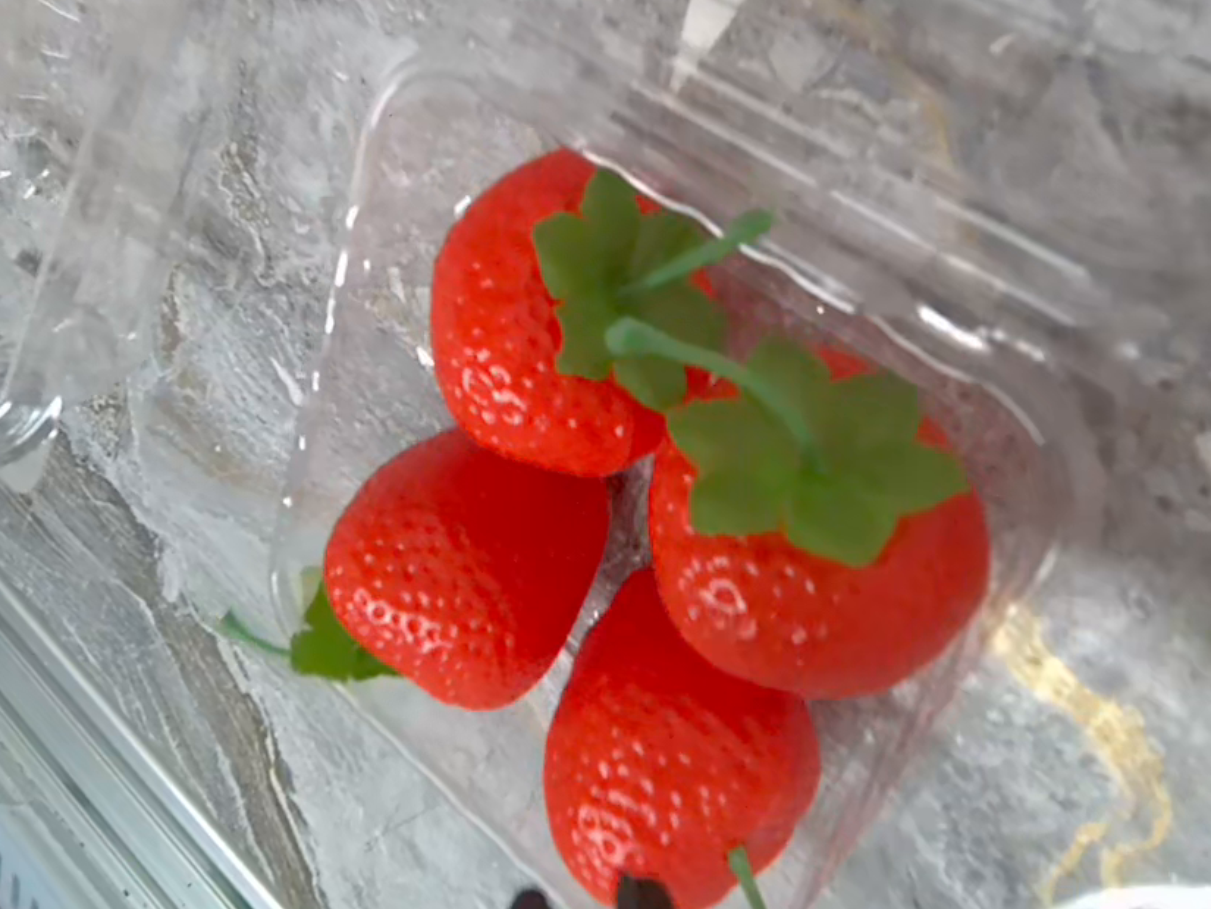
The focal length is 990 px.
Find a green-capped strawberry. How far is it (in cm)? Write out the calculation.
Location: (463, 557)
Edge pixels: (331, 536), (574, 618)
Size in the image = √((574 − 331)² + (618 − 536)²) = 256 px
True size ≈ 3.9 cm
Distance = focal length × true size / size in the image = 990 × 3.9 / 256 = 15.1 cm
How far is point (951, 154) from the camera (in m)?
0.12
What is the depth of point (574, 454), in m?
0.12
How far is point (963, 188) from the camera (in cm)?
12.3
